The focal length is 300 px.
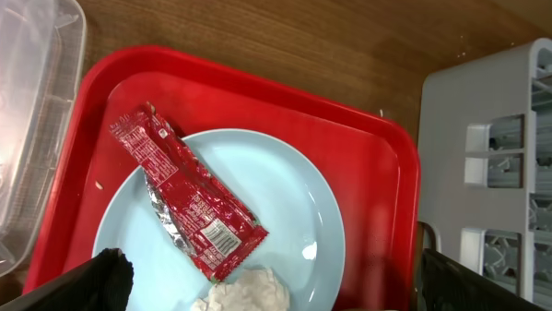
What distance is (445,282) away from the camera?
79 mm

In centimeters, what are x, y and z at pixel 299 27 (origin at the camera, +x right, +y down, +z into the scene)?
(2.2, -12.3, 28.7)

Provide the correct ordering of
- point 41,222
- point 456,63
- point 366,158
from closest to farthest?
point 41,222 < point 366,158 < point 456,63

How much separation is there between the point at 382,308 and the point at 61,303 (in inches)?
11.41

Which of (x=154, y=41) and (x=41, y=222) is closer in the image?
(x=41, y=222)

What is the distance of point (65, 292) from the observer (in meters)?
0.067

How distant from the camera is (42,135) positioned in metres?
0.192

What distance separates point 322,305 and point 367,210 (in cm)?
9.7

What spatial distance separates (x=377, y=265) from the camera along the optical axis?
0.946 ft

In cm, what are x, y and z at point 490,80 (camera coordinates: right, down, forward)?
(19.4, -6.8, 27.0)

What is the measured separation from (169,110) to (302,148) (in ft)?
0.383

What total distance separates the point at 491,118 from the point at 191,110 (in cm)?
25.9

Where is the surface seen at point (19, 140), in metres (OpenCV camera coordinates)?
(-0.163, -0.009, 0.187)

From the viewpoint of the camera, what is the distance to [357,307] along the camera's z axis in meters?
0.275

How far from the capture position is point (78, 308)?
71 millimetres

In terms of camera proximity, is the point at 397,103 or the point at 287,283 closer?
the point at 287,283

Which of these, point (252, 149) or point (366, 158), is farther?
point (366, 158)

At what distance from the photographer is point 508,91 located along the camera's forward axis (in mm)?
255

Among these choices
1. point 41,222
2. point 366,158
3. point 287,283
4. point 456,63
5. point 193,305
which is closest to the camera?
point 41,222

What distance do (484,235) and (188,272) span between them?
24.7cm

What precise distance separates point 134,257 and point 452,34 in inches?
16.56

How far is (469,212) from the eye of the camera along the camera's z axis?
263 millimetres

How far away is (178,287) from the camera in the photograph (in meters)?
0.217
